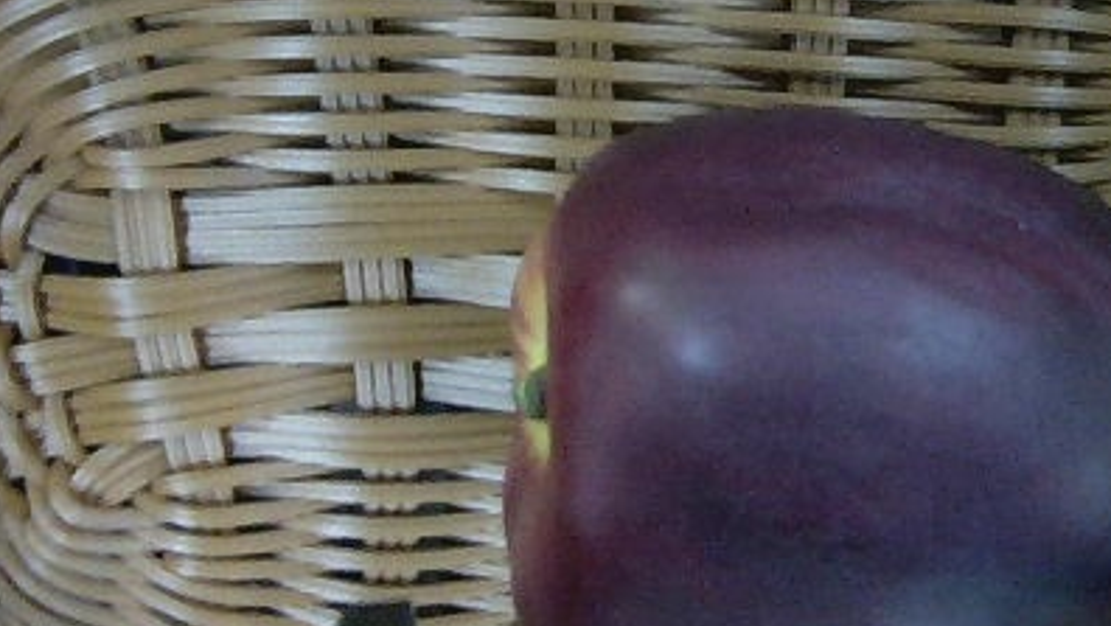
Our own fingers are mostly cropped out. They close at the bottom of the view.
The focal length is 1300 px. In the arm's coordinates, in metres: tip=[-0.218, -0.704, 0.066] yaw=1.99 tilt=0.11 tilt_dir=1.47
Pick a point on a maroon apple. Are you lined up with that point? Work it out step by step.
Maroon apple: pixel (876, 422)
Spot straight below the gripper: (805, 624)
Error right in the picture ~ 0.003 m
Error up in the picture ~ 0.034 m
Picture right, in the arm's axes = (cos(yaw), sin(yaw)) = (cos(1.99), sin(1.99)) = (-0.407, 0.913)
Picture up, in the arm's axes = (-sin(yaw), cos(yaw)) = (-0.913, -0.407)
Move = error right * picture right + error up * picture up = 0.003 * (-0.407, 0.913) + 0.034 * (-0.913, -0.407) = (-0.032, -0.011) m
New position = tip + move = (-0.218, -0.704) + (-0.032, -0.011) = (-0.250, -0.715) m
Length of the move = sqrt((-0.032)**2 + (-0.011)**2) = 0.034 m
Lined up (within 0.02 m)? 0.034 >= 0.02, so no
